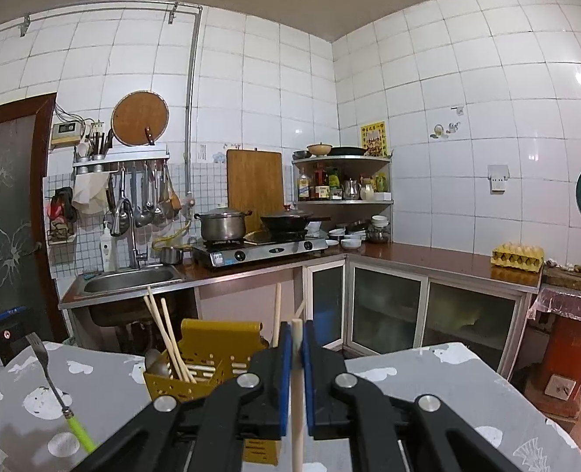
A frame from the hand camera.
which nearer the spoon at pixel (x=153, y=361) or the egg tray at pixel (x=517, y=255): spoon
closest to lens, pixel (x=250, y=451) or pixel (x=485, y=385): pixel (x=250, y=451)
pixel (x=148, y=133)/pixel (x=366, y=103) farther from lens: pixel (x=366, y=103)
